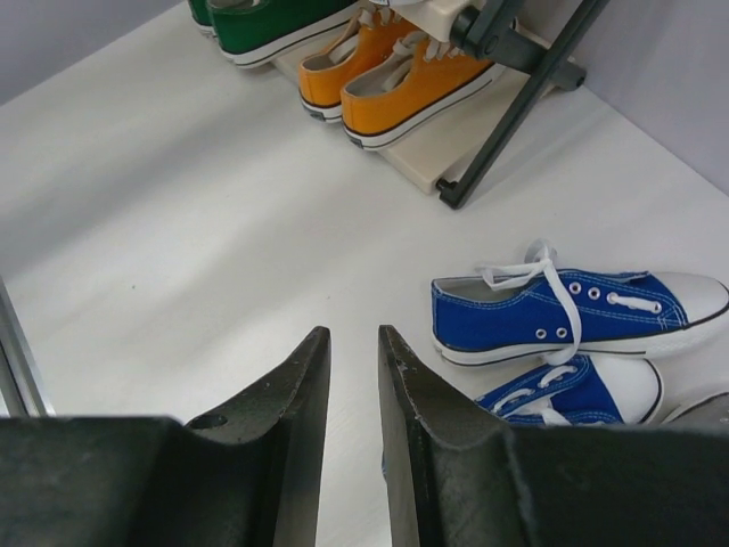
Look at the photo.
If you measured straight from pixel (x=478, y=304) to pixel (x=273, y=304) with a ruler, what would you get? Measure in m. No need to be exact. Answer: Around 0.22m.
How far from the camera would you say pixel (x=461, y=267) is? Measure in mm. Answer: Roughly 468mm from the viewpoint.
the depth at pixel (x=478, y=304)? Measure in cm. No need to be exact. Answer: 37cm from the camera.
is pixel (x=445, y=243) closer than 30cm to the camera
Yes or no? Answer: no
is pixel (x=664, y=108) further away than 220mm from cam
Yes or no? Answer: yes
